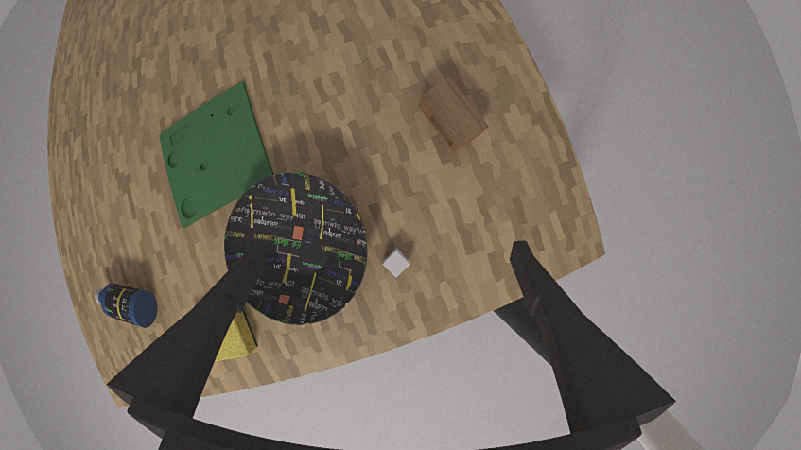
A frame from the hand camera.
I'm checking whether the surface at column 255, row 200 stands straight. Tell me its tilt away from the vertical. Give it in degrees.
~42 degrees
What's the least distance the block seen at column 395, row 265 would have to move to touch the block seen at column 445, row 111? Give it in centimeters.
~16 centimetres
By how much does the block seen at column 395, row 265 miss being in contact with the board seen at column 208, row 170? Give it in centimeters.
~20 centimetres
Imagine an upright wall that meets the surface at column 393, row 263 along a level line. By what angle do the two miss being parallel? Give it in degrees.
~90 degrees
